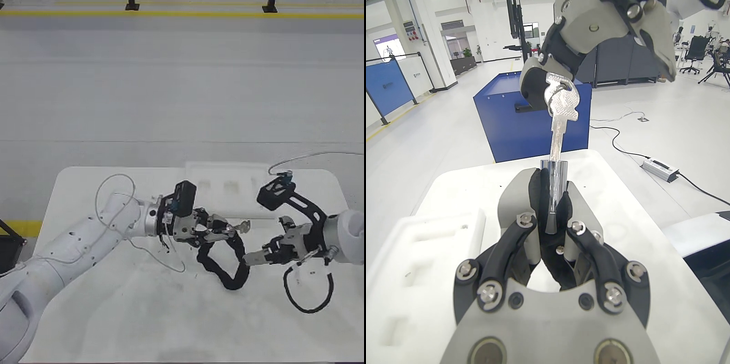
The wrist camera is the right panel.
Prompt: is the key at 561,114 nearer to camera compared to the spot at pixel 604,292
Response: no

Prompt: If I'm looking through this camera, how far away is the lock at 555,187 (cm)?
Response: about 10.7 centimeters

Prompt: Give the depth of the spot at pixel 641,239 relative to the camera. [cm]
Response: about 33.5 centimeters

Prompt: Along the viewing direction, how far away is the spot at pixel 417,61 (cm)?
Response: about 442.4 centimeters

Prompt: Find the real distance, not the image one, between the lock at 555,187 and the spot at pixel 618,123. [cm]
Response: about 257.2 centimeters

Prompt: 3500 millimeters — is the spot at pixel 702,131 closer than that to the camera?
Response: yes

